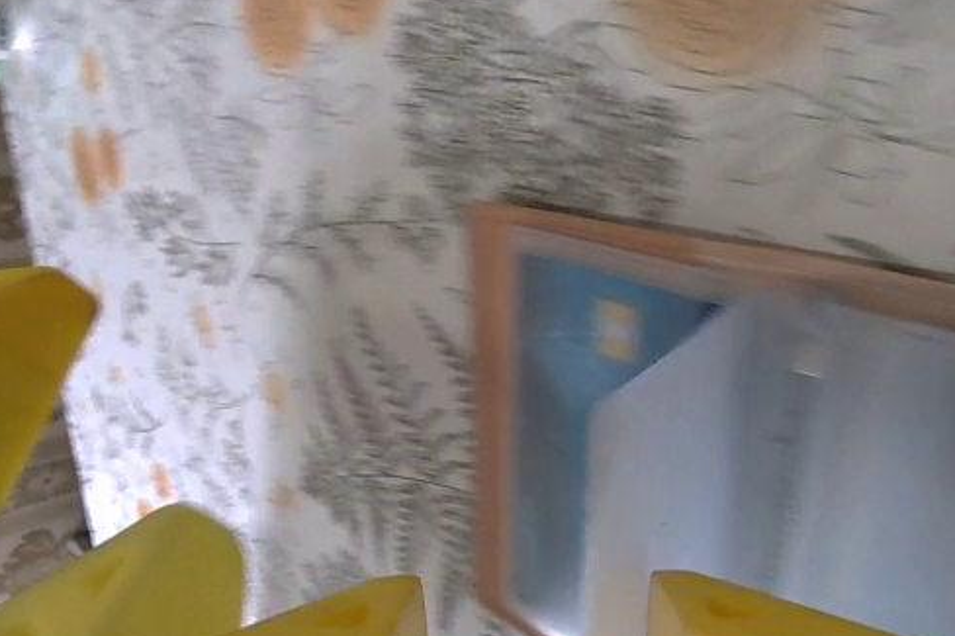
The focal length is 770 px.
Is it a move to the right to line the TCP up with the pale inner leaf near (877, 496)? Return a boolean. true
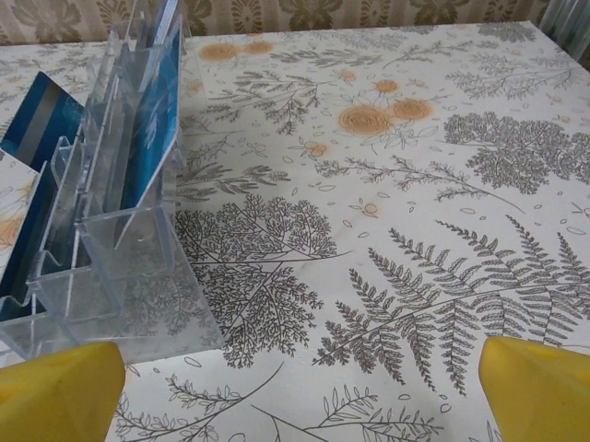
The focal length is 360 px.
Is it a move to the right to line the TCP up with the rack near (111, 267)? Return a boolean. false
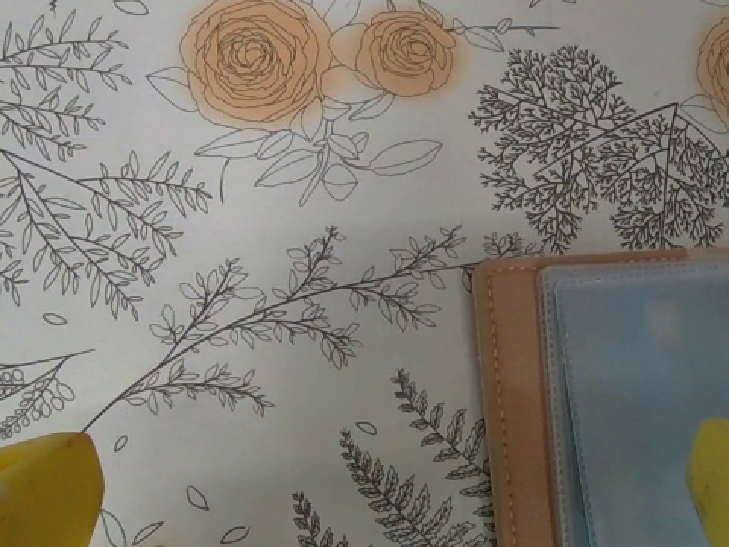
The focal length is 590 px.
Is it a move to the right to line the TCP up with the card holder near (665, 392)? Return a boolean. true
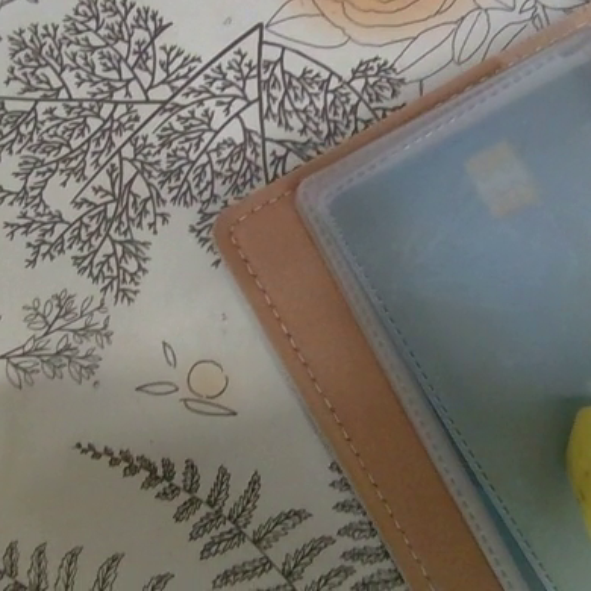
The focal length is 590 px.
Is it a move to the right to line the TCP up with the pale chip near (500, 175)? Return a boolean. true
